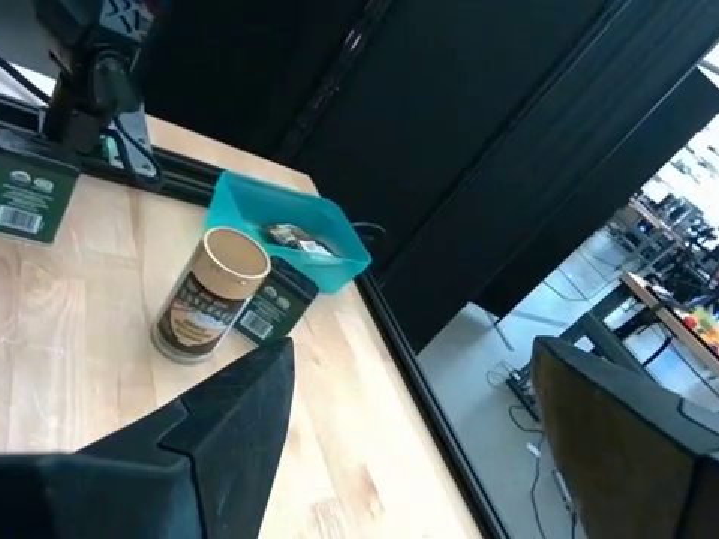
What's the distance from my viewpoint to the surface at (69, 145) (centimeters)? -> 48.6 centimeters.
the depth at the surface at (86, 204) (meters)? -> 0.483 meters.
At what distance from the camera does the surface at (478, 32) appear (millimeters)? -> 1240 millimeters.
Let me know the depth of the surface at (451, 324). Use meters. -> 2.762 meters.
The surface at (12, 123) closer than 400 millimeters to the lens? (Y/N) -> N.
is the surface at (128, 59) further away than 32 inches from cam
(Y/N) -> N.
